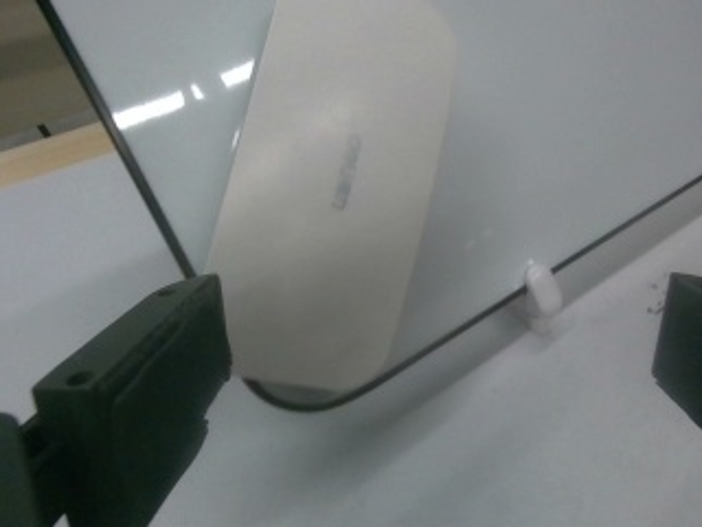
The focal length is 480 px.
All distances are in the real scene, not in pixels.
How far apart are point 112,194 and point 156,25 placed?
0.189 metres

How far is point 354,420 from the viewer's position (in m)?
0.194

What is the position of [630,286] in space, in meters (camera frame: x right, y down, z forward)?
(0.138, 0.011, 0.222)

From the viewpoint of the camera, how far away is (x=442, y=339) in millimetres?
186

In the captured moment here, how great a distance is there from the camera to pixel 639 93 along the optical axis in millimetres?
215

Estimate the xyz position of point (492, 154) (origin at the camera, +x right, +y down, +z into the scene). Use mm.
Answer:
(58, -44, 190)

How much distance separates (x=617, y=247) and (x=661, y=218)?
0.123 ft

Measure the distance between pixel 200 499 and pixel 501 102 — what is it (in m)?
0.194

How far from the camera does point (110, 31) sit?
0.145m

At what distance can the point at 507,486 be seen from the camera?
170 millimetres

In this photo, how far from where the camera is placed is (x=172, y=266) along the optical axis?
0.875 feet

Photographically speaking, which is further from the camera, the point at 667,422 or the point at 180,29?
the point at 667,422

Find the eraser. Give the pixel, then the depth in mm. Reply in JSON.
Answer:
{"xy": [334, 198], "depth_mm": 169}

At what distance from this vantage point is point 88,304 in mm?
255

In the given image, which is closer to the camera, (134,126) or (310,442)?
(134,126)

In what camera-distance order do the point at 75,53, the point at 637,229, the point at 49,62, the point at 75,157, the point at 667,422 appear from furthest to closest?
the point at 49,62, the point at 75,157, the point at 637,229, the point at 667,422, the point at 75,53

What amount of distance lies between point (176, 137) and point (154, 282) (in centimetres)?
13.0

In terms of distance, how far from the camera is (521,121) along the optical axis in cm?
19.3
